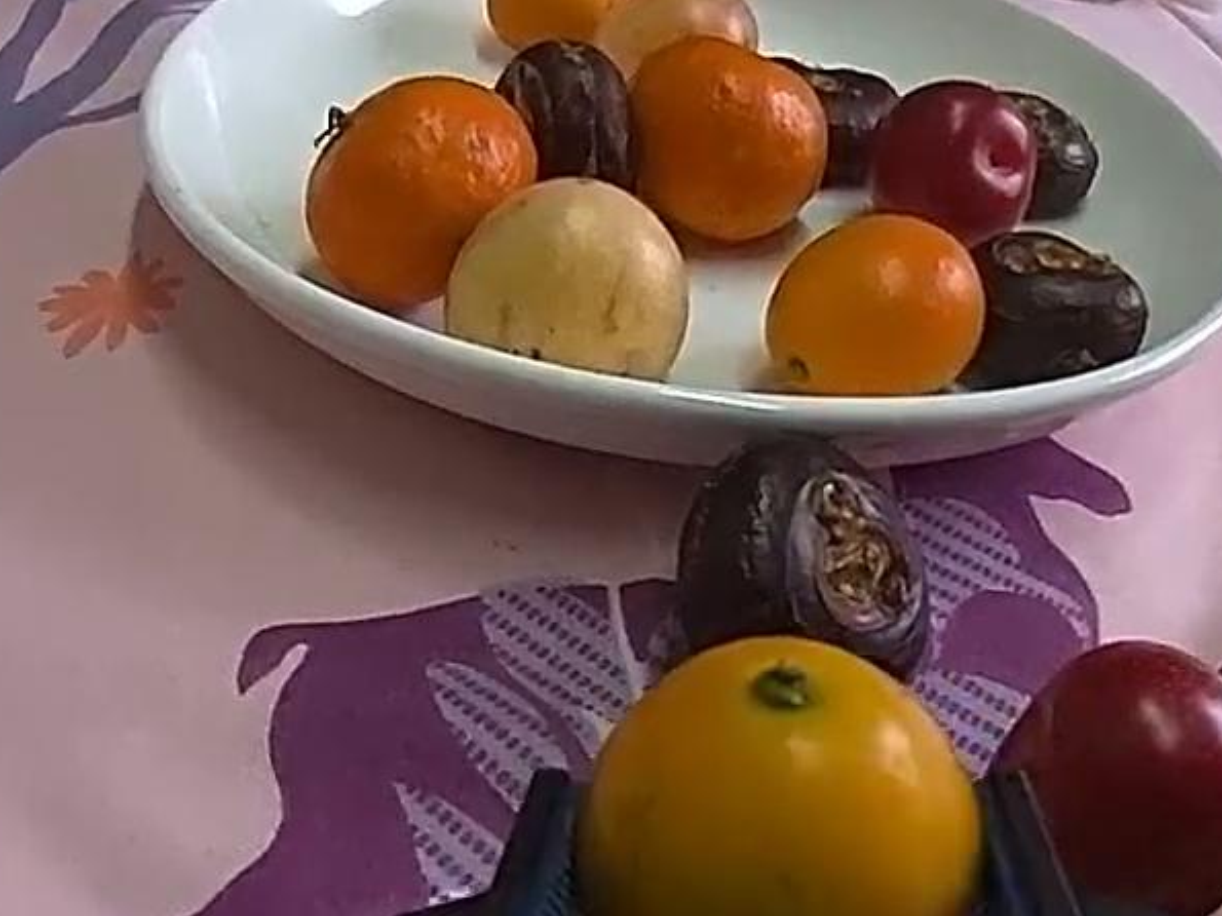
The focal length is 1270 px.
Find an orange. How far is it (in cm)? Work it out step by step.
Location: (728, 130)
Opposite edges: (729, 42), (729, 243)
Size in the image = 243 - 42 = 201 px
True size ≈ 4.3 cm
Depth = focal length × true size / size in the image = 1270 × 4.3 / 201 = 27.2 cm
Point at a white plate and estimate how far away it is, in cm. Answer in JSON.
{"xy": [304, 37], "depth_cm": 29.9}
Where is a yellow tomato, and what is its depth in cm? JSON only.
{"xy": [785, 826], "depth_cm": 10.1}
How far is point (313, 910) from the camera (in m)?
0.15
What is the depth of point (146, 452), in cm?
20.9
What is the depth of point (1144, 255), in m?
0.29
